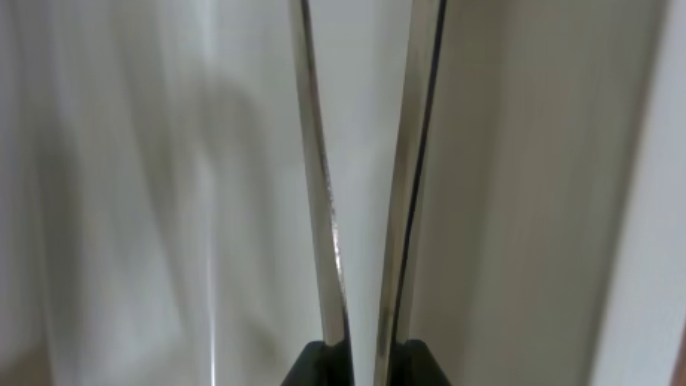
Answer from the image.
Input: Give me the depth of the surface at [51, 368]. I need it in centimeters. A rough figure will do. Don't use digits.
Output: fourteen centimetres
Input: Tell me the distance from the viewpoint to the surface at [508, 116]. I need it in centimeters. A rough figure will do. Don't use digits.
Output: twelve centimetres
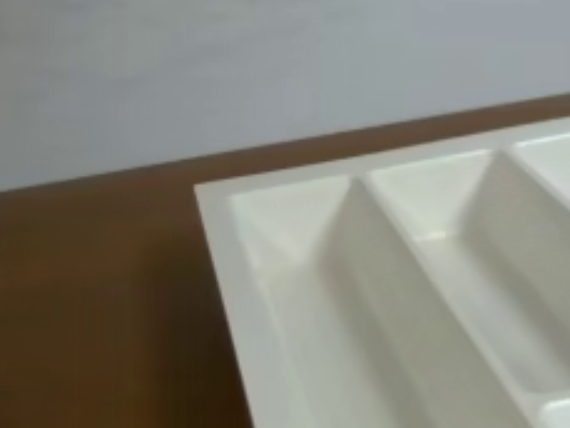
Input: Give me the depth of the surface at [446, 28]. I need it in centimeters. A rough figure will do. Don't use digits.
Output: sixty-one centimetres
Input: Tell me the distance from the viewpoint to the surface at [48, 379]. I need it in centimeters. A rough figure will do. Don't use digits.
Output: thirty-nine centimetres
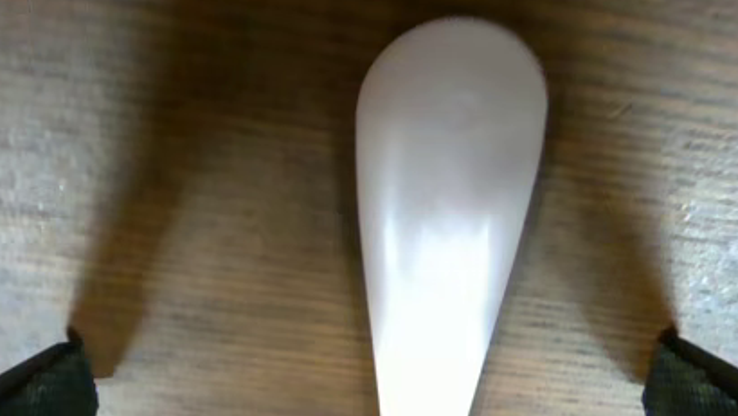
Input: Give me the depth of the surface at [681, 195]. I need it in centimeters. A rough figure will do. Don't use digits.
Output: eight centimetres
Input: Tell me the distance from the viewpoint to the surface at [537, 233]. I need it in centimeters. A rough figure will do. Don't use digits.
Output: eight centimetres
